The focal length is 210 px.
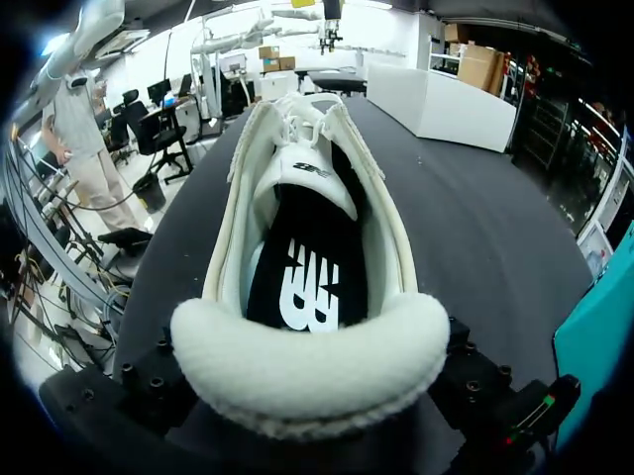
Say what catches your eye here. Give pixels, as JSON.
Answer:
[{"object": "shoe", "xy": [306, 188]}]

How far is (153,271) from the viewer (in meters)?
0.15

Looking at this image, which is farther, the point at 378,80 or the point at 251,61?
the point at 251,61

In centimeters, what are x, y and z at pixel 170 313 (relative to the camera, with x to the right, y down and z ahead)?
(-11.8, 6.3, 12.7)

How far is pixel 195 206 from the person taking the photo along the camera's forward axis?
0.21 meters

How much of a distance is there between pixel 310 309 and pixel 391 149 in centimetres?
29.5

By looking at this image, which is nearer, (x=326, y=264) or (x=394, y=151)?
(x=326, y=264)

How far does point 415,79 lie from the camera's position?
29.5 centimetres

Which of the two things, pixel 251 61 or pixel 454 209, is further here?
pixel 251 61

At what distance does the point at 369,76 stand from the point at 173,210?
25.79 inches

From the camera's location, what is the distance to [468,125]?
1.063ft

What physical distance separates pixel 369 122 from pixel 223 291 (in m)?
0.45

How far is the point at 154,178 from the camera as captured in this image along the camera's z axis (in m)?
1.24

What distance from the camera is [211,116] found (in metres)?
1.68

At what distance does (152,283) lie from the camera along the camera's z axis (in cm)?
14.4

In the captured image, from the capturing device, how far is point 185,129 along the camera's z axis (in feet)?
4.85

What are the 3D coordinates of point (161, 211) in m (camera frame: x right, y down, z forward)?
(-1.292, -0.183, 1.370)

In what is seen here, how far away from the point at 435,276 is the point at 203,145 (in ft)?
6.32
